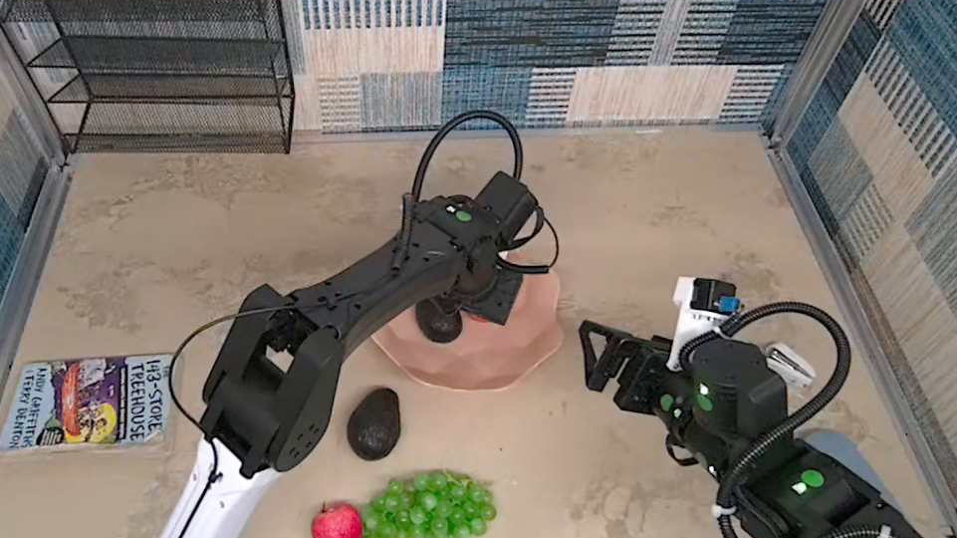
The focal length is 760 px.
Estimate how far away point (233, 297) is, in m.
1.04
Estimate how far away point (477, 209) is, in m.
0.80
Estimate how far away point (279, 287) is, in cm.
105.2
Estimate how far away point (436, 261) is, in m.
0.69
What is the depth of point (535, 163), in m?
1.19
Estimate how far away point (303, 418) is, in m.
0.58
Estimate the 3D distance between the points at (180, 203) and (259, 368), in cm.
60.4
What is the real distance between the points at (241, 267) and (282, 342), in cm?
45.5
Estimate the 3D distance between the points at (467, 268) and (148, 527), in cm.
47.3
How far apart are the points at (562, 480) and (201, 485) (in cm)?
45.1
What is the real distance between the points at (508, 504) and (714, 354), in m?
0.35
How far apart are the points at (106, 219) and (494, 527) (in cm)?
70.6
